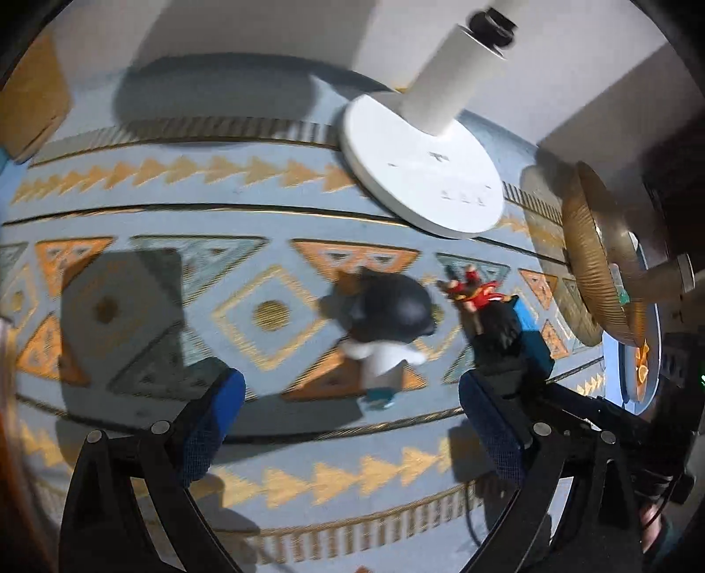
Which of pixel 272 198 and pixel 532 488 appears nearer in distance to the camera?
pixel 532 488

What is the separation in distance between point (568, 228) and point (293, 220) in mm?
298

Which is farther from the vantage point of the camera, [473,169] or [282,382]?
[473,169]

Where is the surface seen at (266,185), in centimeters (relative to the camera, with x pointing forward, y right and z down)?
(15.7, -5.2, -6.8)

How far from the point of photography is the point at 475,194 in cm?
19.7

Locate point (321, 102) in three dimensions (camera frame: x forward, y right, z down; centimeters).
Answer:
(19.3, -2.4, -16.7)

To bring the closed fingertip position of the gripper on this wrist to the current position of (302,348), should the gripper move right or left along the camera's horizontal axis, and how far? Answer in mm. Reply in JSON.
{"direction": "left", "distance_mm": 24}

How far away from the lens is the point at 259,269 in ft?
0.467

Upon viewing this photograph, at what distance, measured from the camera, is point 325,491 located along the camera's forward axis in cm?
12.0

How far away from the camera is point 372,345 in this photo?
0.139 metres

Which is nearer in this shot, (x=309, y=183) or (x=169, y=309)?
(x=169, y=309)

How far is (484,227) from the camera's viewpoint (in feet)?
0.621

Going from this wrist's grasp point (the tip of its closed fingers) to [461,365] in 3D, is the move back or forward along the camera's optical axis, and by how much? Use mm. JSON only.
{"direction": "forward", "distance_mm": 38}

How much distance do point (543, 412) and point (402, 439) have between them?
0.104m

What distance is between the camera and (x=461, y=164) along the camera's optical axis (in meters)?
0.202

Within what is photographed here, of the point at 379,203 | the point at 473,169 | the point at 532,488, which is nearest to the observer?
the point at 532,488

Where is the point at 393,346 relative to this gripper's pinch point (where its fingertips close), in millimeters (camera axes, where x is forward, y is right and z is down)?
(7, 23, -7)

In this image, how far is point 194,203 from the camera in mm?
138

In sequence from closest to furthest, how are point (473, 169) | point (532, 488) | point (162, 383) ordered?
point (532, 488), point (162, 383), point (473, 169)

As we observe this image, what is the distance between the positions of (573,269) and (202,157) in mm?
384

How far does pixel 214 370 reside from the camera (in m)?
0.121

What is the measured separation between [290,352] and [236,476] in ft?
0.246

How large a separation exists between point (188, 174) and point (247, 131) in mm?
55

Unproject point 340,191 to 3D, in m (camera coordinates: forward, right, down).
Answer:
(0.173, -0.006, -0.068)

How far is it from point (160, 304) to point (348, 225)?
0.121 metres

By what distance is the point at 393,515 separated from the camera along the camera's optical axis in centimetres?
12.6

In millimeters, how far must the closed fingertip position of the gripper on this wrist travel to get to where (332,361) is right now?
15
